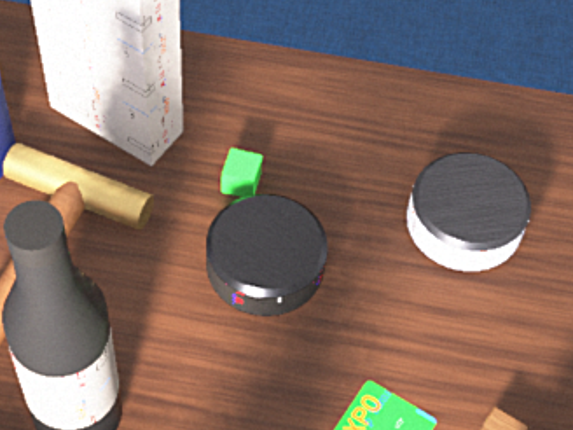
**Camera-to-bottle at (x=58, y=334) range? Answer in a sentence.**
Looking through the camera, the bottle at (x=58, y=334) is about 25.5 inches away.

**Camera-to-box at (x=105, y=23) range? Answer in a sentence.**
Looking through the camera, the box at (x=105, y=23) is about 31.3 inches away.

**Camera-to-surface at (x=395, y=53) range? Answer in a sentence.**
Looking through the camera, the surface at (x=395, y=53) is about 78.1 inches away.

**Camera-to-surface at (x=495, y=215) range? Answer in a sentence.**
Looking through the camera, the surface at (x=495, y=215) is about 33.5 inches away.

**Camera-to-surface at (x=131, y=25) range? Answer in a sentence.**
Looking through the camera, the surface at (x=131, y=25) is about 30.6 inches away.

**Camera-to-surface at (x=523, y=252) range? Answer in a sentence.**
Looking through the camera, the surface at (x=523, y=252) is about 34.5 inches away.

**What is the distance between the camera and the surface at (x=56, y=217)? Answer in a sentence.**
The surface at (x=56, y=217) lies at roughly 23.6 inches from the camera.

